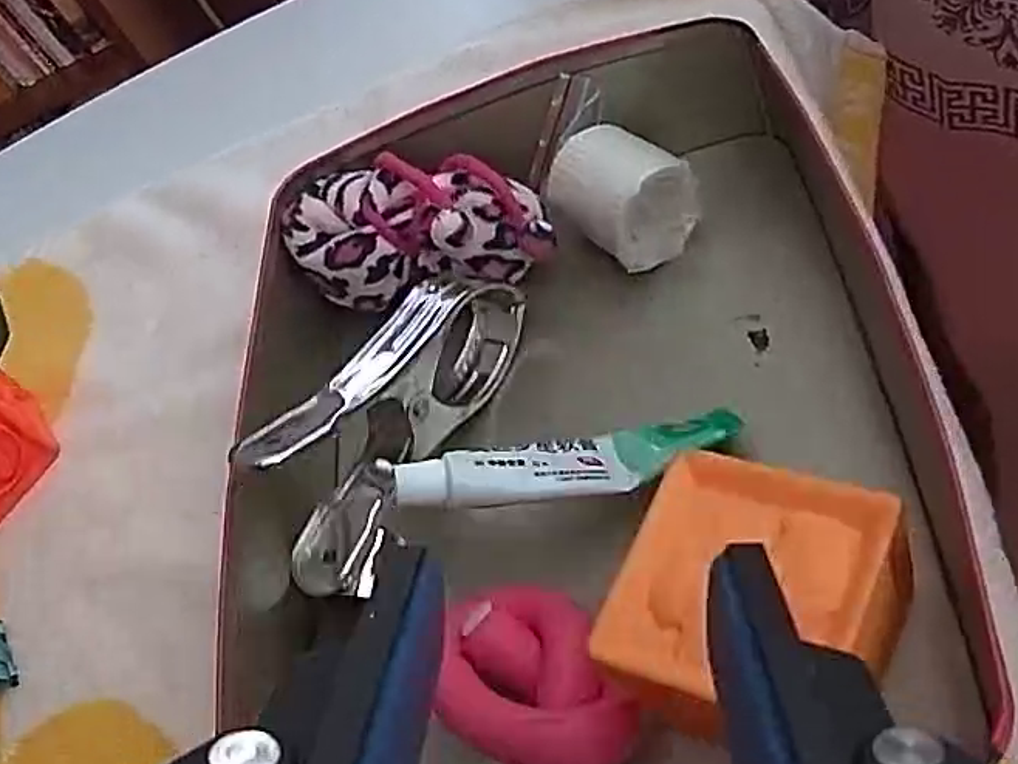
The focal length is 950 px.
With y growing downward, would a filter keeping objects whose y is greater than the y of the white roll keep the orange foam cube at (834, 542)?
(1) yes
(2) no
1
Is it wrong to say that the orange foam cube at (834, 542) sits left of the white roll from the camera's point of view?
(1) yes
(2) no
1
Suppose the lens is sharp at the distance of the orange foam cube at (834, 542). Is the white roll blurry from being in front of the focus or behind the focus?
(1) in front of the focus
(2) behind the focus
2
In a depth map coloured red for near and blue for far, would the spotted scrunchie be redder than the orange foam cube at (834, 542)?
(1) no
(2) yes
1
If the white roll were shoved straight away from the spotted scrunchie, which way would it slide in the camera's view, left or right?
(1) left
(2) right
2
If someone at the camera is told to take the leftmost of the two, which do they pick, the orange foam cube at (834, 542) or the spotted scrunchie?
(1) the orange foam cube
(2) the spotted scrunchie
2
